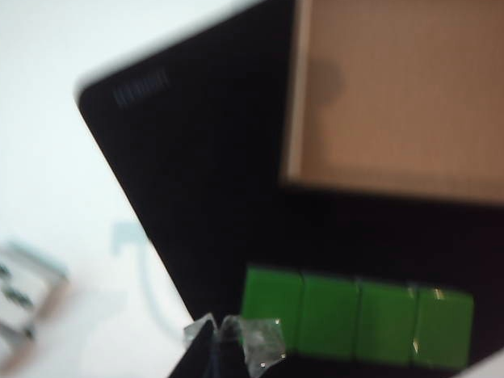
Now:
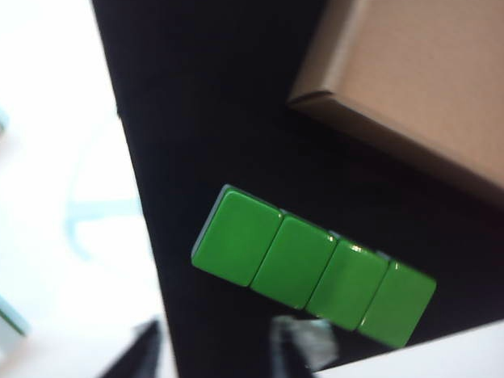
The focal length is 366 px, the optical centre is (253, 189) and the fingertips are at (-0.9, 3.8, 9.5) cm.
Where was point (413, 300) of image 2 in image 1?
[456, 321]
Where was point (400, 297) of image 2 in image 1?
[441, 322]
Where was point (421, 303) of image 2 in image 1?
[465, 322]
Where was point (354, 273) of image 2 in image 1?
[387, 313]
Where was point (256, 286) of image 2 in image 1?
[303, 348]
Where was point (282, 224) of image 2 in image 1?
[305, 291]
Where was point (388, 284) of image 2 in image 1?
[425, 314]
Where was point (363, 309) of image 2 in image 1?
[409, 342]
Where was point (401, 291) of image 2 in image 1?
[440, 317]
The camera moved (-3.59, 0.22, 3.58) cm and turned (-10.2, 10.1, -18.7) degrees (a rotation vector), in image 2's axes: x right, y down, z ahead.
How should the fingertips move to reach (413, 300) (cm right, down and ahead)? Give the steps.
Same point in image 1: (456, 321)
Lens distortion: small
Corrected for the turn = (456, 321) rotated by (10.2, -10.1, 18.7) degrees = (335, 287)
Parallax in x = 335 - 413 = -78 px
Pixels from centre = 335 - 253 = 82 px
Depth = (focal length × move right - pixels from centre × move ahead) / parallax = (366 × (-3.59) - 82 × 3.58) / (-78) = (-1313.94 - 293.56) / (-78) = -1607.5 / (-78) = 20.6 cm
Right of the camera = (x - centre x) × depth / focal length = (413 - 253) × 20.6 / 366 = 9.0 cm
Down from the camera = (y - centre y) × depth / focal length = (300 - 189) × 20.6 / 366 = 6.2 cm
Offset = (right, down, depth) - fingertips = (9.0, 6.2, 20.6) - (-0.9, 3.8, 9.5) = (9.9, 2.4, 11.1) cm
If I closed now, would that point be between the fingertips? no
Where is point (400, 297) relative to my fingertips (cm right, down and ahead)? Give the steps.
Same point in image 1: (441, 322)
Lens distortion: small
Corrected for the turn = (441, 322) rotated by (10.2, -10.1, 18.7) degrees = (323, 284)
Parallax in x = 323 - 400 = -77 px
Pixels from centre = 323 - 253 = 70 px
Depth = (focal length × move right - pixels from centre × move ahead) / parallax = (366 × (-3.59) - 70 × 3.58) / (-77) = (-1313.94 - 250.6) / (-77) = -1564.54 / (-77) = 20.3 cm
Right of the camera = (x - centre x) × depth / focal length = (400 - 253) × 20.3 / 366 = 8.2 cm
Down from the camera = (y - centre y) × depth / focal length = (297 - 189) × 20.3 / 366 = 6.0 cm
Offset = (right, down, depth) - fingertips = (8.2, 6.0, 20.3) - (-0.9, 3.8, 9.5) = (9.1, 2.2, 10.8) cm
If I closed now, would that point be between the fingertips? no
